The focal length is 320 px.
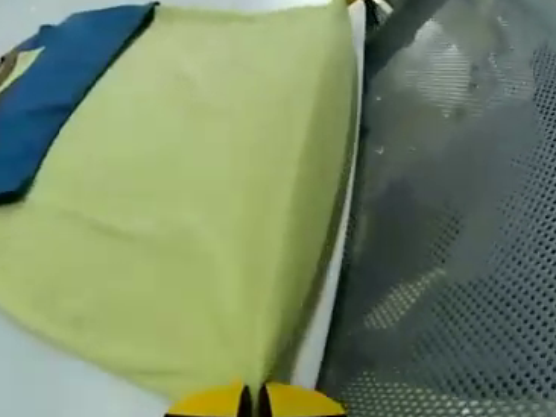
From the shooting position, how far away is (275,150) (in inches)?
7.62

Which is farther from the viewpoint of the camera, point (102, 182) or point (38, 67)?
point (38, 67)

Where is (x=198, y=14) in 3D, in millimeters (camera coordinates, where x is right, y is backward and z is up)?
(-86, -310, 223)

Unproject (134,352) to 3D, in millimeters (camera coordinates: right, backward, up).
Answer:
(-64, -124, -64)

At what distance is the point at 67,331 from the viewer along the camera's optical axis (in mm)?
128

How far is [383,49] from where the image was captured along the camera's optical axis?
0.31 metres

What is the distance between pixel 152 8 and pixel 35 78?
0.520ft

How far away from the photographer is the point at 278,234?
0.519ft

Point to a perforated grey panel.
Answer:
(527, 253)

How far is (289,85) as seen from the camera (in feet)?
0.77

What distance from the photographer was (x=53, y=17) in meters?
0.34

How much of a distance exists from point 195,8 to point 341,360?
380 mm

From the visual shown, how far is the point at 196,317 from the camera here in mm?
135

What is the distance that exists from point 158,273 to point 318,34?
26.5 centimetres

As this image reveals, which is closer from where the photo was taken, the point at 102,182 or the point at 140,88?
the point at 102,182

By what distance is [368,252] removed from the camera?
173 mm

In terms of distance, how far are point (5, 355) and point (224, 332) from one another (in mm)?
132

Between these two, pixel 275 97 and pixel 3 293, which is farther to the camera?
pixel 275 97

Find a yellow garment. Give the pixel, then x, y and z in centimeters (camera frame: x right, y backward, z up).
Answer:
(193,194), at (-4.6, -17.3, 0.8)
